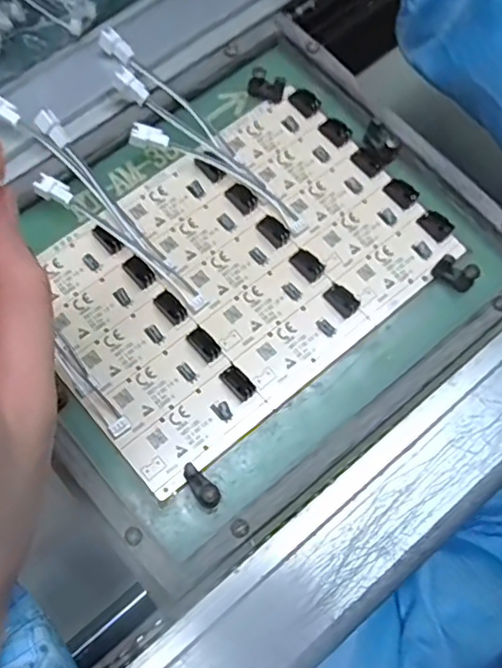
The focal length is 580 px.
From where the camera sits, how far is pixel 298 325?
28.3 cm

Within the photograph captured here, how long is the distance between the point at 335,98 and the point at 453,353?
15.2 cm

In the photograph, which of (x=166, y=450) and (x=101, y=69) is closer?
(x=166, y=450)

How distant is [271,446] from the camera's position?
25.8 centimetres

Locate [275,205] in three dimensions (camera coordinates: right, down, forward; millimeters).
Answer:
(11, -63, 302)

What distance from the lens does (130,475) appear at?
24.7 cm

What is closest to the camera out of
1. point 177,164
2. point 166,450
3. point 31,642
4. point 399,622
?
point 31,642

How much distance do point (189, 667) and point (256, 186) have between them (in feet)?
0.74

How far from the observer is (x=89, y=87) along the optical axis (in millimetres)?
322

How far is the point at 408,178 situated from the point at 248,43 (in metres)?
0.11

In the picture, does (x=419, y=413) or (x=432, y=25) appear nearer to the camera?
(x=419, y=413)

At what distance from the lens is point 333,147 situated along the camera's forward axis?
0.32 metres

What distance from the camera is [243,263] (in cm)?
29.2

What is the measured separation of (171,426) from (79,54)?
0.706 feet

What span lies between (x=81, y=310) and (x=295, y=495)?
13.1 centimetres

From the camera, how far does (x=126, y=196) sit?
299 mm

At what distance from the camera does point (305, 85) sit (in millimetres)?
335

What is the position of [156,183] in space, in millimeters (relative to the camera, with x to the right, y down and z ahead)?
(-49, -76, 304)

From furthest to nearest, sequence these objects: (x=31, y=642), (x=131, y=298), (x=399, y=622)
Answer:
(x=399, y=622) > (x=131, y=298) > (x=31, y=642)

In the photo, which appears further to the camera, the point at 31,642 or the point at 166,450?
the point at 166,450

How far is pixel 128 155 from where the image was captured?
12.13 inches

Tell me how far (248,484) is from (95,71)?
235mm

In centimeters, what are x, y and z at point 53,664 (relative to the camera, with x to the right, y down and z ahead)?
(-5.7, 9.6, 15.5)
